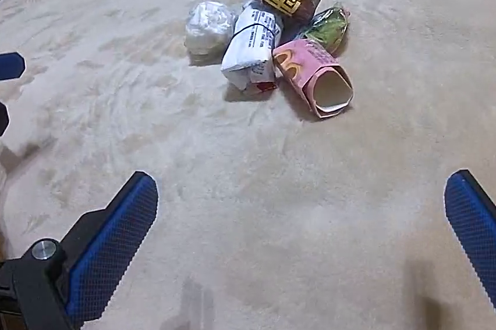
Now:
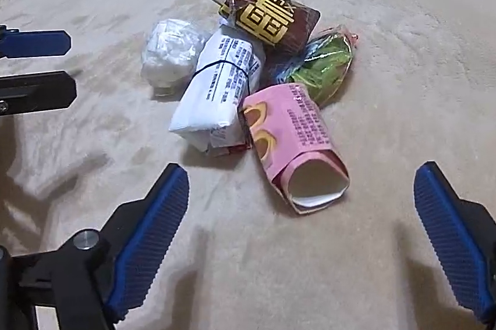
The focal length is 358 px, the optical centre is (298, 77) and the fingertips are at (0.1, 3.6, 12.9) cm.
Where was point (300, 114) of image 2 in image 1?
[316, 51]
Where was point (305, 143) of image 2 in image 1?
[323, 62]
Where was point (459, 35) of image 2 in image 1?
[428, 10]
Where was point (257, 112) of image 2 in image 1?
[285, 55]
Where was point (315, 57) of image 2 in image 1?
[320, 24]
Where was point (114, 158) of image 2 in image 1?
[167, 104]
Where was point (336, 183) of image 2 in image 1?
[345, 93]
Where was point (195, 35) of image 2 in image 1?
[228, 12]
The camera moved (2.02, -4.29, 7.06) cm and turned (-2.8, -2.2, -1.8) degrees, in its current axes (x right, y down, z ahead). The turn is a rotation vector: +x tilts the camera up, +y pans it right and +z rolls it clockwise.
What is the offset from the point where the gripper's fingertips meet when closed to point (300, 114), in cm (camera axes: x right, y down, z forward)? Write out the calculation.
Same point in image 1: (316, 51)
Lens distortion: small
Corrected for the turn = (316, 51) rotated by (2.8, 2.2, 1.8) degrees = (331, 34)
Shift in y = 34 − 114 = -80 px
Pixels from centre = 34 − 77 = -43 px
Depth = (focal length × move down − pixels from centre × move ahead) / shift = (358 × (-4.29) − (-43) × 7.06) / (-80) = (-1535.82 − (-303.58)) / (-80) = -1232.24 / (-80) = 15.4 cm
Right of the camera = (x − centre x) × depth / focal length = (300 − 298) × 15.4 / 358 = 0.1 cm
Down from the camera = (y − centre y) × depth / focal length = (114 − 77) × 15.4 / 358 = 1.6 cm
From the fingertips = (right, down, depth) − fingertips = (0.1, 1.6, 15.4) − (0.1, 3.6, 12.9) = (0.0, -2.0, 2.5) cm
Between the fingers? no
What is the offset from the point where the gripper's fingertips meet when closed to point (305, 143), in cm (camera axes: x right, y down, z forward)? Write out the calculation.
Same point in image 1: (323, 62)
Lens distortion: small
Corrected for the turn = (323, 62) rotated by (2.8, 2.2, 1.8) degrees = (338, 45)
Shift in y = 45 − 143 = -98 px
Pixels from centre = 45 − 77 = -32 px
Depth = (focal length × move down − pixels from centre × move ahead) / shift = (358 × (-4.29) − (-32) × 7.06) / (-98) = (-1535.82 − (-225.92)) / (-98) = -1309.9 / (-98) = 13.4 cm
Right of the camera = (x − centre x) × depth / focal length = (305 − 298) × 13.4 / 358 = 0.3 cm
Down from the camera = (y − centre y) × depth / focal length = (143 − 77) × 13.4 / 358 = 2.5 cm
From the fingertips = (right, down, depth) − fingertips = (0.3, 2.5, 13.4) − (0.1, 3.6, 12.9) = (0.2, -1.1, 0.5) cm
Between the fingers? maybe
